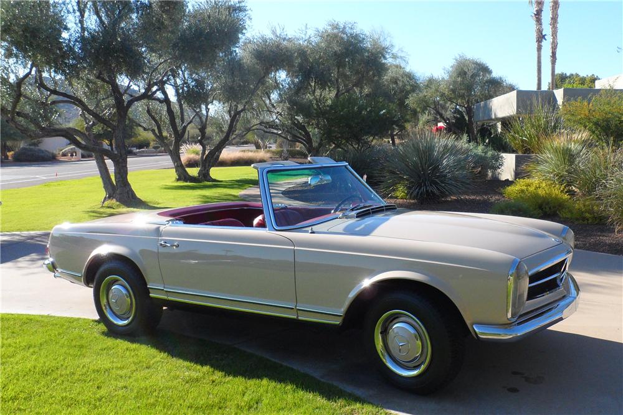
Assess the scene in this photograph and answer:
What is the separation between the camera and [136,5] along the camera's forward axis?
14.9m

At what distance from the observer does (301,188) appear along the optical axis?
15.5ft

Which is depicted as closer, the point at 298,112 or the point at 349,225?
the point at 349,225

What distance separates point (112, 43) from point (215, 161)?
1559 cm

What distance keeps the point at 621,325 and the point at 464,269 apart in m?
2.58

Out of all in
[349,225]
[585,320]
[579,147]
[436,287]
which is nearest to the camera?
[436,287]

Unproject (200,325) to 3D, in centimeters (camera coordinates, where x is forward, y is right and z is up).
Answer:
(537, -108, -115)

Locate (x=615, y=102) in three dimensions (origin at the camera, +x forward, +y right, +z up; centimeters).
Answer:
(1408, 777, 269)

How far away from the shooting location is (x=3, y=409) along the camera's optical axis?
12.0ft

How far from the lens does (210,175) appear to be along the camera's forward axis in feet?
103

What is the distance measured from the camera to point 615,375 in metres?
3.96

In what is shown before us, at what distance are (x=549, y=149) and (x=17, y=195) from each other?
18.6m

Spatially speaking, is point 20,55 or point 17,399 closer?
point 17,399

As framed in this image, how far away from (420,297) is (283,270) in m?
1.04

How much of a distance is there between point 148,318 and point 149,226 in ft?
2.68

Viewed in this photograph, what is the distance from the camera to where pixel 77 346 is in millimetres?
4723

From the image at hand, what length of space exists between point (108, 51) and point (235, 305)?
1208cm

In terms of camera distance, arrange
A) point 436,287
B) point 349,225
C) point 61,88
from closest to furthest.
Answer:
point 436,287 < point 349,225 < point 61,88

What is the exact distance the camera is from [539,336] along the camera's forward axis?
479 centimetres

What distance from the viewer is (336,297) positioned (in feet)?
12.6

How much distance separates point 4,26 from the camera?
42.4 ft

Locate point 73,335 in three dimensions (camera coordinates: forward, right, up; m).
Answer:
(4.99, -2.15, -1.16)
